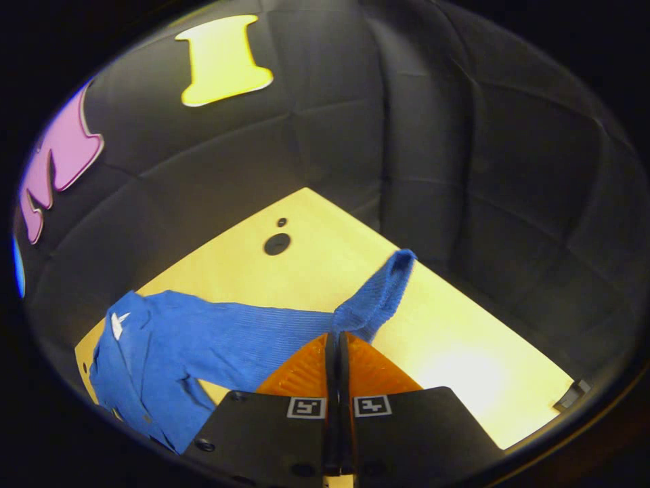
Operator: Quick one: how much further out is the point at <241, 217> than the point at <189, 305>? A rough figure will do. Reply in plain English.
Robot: Around 6 inches deeper.
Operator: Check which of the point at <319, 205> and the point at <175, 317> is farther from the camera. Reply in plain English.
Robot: The farther one is the point at <319, 205>.
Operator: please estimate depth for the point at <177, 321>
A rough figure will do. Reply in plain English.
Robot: I'd say 11 inches.
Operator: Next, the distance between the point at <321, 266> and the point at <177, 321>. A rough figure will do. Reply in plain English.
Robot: That's roughly 11 inches.
